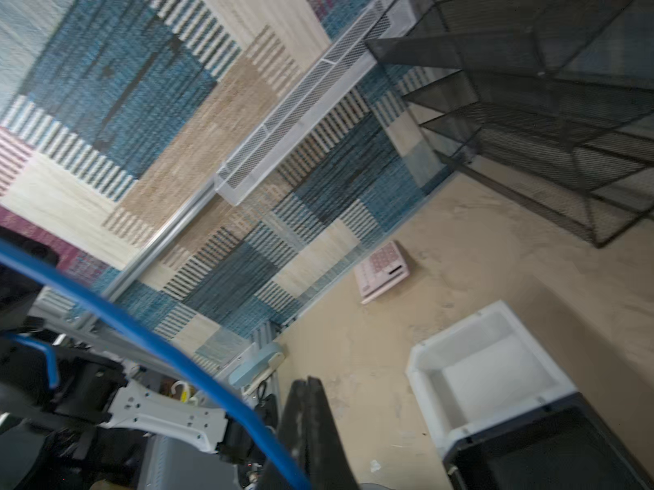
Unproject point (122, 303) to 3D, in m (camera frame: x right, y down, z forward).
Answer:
(-0.536, 0.144, 0.684)

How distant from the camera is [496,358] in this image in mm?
439

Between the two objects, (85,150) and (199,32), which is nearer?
(199,32)

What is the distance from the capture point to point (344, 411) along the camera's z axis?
0.543m

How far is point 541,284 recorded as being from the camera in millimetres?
459

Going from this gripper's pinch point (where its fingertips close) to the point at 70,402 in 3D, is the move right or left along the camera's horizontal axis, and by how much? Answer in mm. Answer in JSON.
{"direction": "left", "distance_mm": 367}

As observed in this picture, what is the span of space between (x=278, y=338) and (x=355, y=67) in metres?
0.643

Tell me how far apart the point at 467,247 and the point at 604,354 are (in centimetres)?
24.4

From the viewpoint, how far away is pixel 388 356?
0.549 metres

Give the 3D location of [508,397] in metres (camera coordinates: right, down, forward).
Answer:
(0.250, 0.199, 0.406)

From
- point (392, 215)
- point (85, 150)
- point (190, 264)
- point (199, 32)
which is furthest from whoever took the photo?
point (392, 215)

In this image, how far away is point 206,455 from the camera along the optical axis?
2.299ft

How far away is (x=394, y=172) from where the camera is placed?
0.725 m

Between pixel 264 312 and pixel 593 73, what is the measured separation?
2.669 feet

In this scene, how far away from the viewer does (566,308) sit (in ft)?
1.389

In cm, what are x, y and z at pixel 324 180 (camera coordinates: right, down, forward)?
(-0.9, -15.0, 68.0)

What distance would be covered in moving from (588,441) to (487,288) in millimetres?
217

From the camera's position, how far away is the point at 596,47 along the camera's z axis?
0.367 meters

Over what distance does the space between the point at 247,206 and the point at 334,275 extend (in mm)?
333

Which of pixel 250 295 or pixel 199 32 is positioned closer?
pixel 199 32

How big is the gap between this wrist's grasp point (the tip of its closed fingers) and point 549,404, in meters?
0.353

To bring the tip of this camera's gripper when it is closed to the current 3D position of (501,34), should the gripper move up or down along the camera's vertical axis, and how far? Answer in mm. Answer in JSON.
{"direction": "up", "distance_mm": 210}

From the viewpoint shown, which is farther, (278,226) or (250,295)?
(250,295)

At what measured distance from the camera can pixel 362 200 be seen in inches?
29.09

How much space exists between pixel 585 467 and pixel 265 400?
0.566m

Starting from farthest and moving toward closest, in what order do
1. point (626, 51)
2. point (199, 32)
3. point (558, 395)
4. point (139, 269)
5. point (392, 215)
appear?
point (392, 215)
point (139, 269)
point (199, 32)
point (626, 51)
point (558, 395)

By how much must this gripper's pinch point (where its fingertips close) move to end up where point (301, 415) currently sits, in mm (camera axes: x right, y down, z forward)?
(1, -6, -19)
